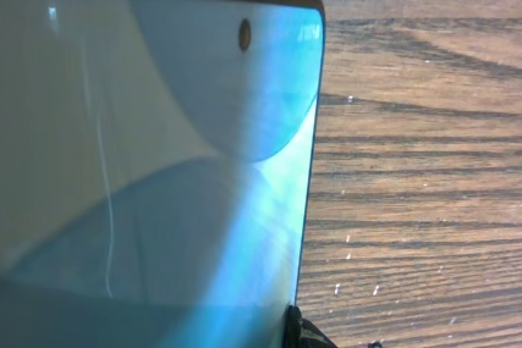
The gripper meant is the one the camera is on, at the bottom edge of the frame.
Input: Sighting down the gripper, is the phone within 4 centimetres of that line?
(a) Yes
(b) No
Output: (b)
